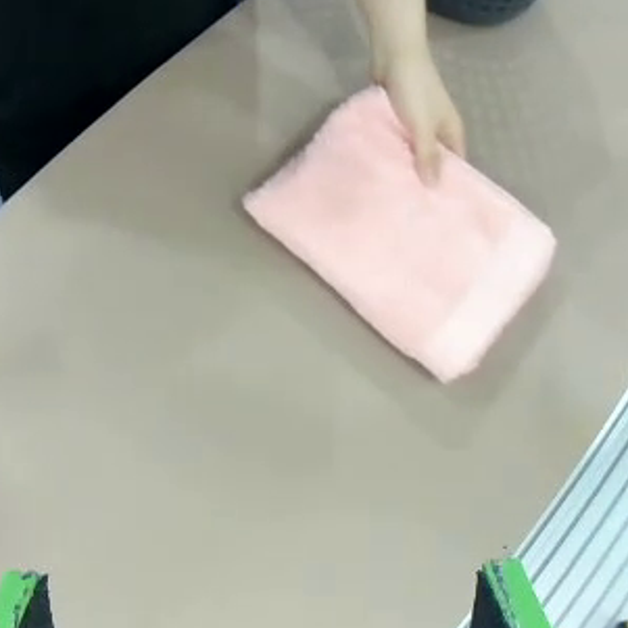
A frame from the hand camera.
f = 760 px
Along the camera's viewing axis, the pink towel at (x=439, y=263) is 68.3cm out.
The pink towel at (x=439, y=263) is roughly 25.1cm across.
